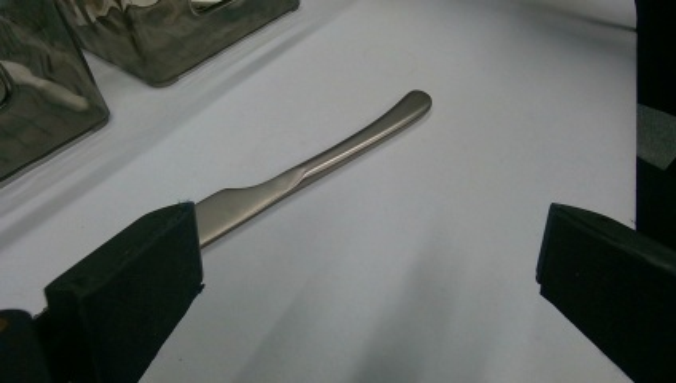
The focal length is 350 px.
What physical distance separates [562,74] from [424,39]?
0.358 ft

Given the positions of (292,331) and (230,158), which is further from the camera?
(230,158)

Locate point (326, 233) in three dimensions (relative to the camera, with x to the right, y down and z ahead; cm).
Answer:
(-0.5, 1.9, 15.7)

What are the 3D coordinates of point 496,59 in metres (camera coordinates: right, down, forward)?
(0.124, -0.104, 0.270)

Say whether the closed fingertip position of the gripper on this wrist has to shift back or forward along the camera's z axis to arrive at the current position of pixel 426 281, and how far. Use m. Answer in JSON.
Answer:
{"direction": "forward", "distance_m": 0.034}

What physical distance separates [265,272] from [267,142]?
7.6 centimetres

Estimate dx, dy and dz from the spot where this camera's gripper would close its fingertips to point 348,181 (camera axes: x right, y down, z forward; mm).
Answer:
(-4, -13, 64)

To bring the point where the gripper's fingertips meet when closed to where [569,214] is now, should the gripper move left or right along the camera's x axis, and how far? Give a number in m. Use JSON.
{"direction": "right", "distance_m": 0.041}

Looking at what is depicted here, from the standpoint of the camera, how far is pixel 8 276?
0.427 feet

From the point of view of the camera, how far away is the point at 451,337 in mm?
134

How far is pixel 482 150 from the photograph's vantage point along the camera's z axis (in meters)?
0.203

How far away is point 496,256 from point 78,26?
262 millimetres

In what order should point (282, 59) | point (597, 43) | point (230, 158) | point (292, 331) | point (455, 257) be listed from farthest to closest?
point (597, 43) → point (282, 59) → point (230, 158) → point (455, 257) → point (292, 331)

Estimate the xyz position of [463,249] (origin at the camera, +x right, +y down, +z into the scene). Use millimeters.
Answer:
(58, 27, 159)

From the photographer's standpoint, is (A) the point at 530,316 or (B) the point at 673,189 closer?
(A) the point at 530,316

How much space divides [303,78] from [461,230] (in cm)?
13.8

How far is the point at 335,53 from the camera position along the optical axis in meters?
0.251

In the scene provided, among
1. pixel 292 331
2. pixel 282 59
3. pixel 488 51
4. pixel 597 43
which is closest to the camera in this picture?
pixel 292 331

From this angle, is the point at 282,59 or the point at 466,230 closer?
the point at 466,230

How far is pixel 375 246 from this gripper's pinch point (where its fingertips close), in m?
0.045

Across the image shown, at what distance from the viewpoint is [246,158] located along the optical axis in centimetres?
18.0

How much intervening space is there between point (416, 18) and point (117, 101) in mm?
242

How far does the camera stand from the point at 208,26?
0.694 ft

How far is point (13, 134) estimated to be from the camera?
0.148m

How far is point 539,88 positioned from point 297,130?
183 mm

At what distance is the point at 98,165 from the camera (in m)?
0.167

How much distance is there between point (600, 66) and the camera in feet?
0.920
